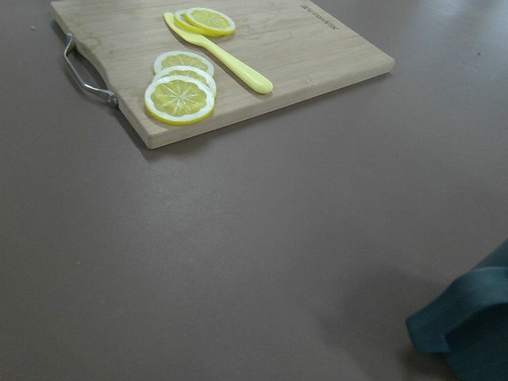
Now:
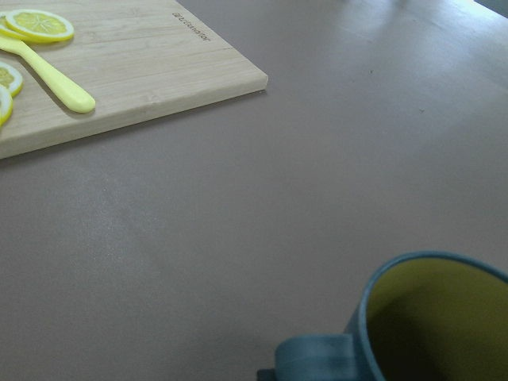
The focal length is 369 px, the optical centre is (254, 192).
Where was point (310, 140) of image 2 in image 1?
[440, 117]
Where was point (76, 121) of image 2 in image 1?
[260, 100]
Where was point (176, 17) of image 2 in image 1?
[304, 8]
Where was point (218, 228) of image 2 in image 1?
[383, 188]
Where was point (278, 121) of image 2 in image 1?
[408, 101]
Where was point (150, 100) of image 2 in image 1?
[308, 83]
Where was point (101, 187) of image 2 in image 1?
[287, 154]
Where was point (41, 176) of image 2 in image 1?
[242, 144]
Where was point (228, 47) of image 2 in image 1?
[355, 34]
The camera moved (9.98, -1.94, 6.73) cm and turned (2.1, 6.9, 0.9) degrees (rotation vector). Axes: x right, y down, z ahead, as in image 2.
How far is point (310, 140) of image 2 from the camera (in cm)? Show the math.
Match in image 1: (440, 117)
Lens distortion: small
Without the rotation = (440, 117) rotated by (-2.1, -6.9, -0.9) degrees = (385, 132)
Shift in x = 385 - 310 = 75 px
Pixels from centre = 385 - 254 = 131 px
Depth = (focal length * move right - pixels from centre * move ahead) / shift = (369 * 9.98 - 131 * 6.73) / 75 = (3682.62 - 881.63) / 75 = 2800.99 / 75 = 37.3 cm
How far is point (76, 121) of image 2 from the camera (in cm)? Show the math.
Match in image 1: (260, 100)
Lens distortion: small
Without the rotation = (260, 100) rotated by (-2.1, -6.9, -0.9) degrees = (214, 114)
Shift in x = 214 - 76 = 138 px
Pixels from centre = 214 - 254 = -40 px
Depth = (focal length * move right - pixels from centre * move ahead) / shift = (369 * 9.98 - (-40) * 6.73) / 138 = (3682.62 - (-269.2)) / 138 = 3951.82 / 138 = 28.6 cm
